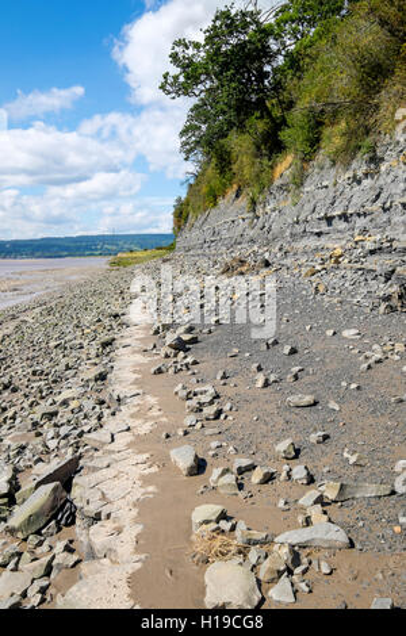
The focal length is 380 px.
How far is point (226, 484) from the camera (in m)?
4.391
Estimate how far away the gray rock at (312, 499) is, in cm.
396.9
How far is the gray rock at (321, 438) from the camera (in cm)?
501.2
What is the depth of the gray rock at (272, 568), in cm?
316.8
